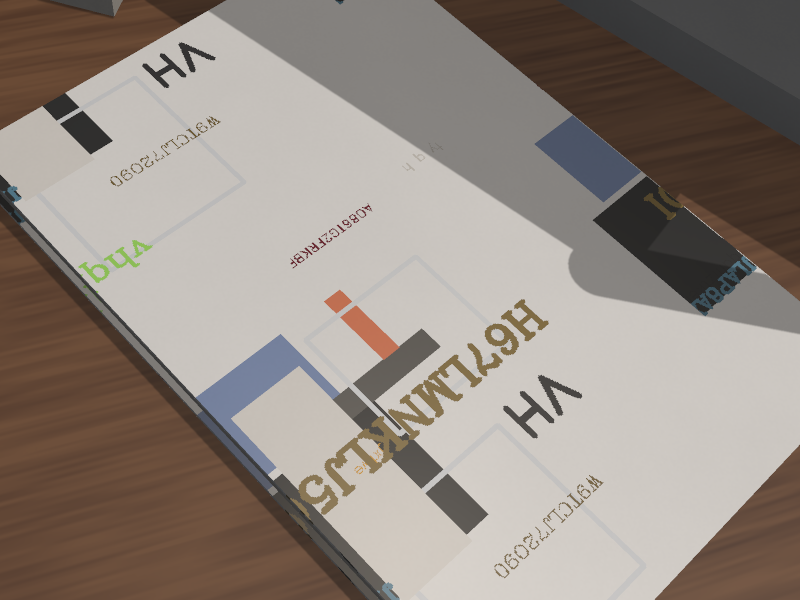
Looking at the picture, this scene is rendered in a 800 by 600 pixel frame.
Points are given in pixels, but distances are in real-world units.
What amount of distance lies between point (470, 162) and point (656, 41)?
71 mm

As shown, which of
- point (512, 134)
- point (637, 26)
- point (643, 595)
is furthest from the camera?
point (637, 26)

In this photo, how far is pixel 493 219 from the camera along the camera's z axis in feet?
0.89

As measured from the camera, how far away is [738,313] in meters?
0.27

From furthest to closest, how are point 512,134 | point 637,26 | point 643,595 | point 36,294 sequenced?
point 637,26
point 512,134
point 36,294
point 643,595

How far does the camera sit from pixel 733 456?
0.25m

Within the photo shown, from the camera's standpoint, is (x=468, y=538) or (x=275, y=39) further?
(x=275, y=39)

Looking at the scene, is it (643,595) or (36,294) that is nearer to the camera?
(643,595)

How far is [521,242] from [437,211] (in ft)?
0.07

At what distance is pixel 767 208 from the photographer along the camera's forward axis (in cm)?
29.4

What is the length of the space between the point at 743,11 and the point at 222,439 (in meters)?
0.18

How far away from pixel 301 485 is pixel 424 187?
8.0 cm

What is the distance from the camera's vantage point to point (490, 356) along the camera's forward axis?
0.25 m

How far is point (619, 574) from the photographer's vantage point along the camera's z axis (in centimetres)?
23.0

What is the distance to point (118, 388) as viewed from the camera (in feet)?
0.82

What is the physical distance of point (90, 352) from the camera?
0.25 metres

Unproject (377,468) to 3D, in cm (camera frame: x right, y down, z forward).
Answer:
(-0.5, 3.4, 23.6)

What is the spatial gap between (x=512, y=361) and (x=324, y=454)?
0.151 ft

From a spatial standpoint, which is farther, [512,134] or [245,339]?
[512,134]

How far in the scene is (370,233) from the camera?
266 mm

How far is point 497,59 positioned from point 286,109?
2.22 inches

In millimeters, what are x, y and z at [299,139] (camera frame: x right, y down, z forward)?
(-24, -38, 277)

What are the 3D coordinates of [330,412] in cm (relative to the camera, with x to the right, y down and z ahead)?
(-1.4, 2.3, 24.2)
